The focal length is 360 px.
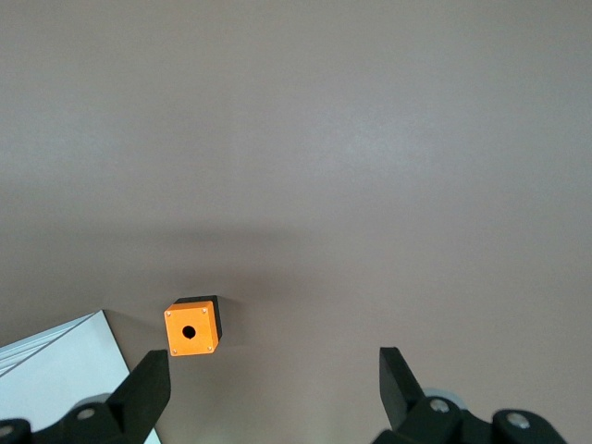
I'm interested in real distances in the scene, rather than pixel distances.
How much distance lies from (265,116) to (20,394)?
0.509m

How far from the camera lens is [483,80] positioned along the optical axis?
568 mm

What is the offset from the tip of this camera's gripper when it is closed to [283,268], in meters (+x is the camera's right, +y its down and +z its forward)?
(-0.015, 0.019, 0.460)

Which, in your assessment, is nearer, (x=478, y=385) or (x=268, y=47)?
(x=268, y=47)

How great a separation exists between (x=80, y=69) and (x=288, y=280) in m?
0.497

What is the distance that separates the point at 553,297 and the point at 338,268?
1.230ft

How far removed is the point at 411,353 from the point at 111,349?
53.2 cm

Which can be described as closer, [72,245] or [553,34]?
[553,34]

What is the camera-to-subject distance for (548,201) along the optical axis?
0.589 metres

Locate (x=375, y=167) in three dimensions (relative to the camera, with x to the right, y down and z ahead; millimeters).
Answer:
(127, -92, 594)

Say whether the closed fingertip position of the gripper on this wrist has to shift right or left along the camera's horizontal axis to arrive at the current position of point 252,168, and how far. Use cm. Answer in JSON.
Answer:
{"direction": "left", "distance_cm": 6.7}

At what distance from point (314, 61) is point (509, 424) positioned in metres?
0.574

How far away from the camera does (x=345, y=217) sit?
607mm

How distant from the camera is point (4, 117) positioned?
0.604 m

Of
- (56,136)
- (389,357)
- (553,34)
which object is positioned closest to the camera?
(389,357)

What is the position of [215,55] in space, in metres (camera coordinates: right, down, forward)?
(-0.135, -0.272, 0.578)

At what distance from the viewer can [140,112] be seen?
59.6 cm

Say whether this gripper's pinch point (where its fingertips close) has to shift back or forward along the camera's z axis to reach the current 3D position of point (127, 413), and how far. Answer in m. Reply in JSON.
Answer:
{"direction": "back", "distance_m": 0.049}

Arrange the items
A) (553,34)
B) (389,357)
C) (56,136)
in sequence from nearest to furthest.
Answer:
(389,357), (553,34), (56,136)

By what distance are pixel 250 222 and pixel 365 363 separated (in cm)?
32.6

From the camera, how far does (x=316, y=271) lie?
622mm

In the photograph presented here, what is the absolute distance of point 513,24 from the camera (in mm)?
554

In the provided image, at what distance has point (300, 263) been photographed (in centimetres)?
62.1

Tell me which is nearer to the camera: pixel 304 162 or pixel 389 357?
pixel 389 357

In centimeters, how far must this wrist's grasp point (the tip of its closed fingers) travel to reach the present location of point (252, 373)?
54.0

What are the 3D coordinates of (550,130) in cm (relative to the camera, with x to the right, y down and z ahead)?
(40.9, -15.0, 57.4)

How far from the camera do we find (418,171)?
1.941ft
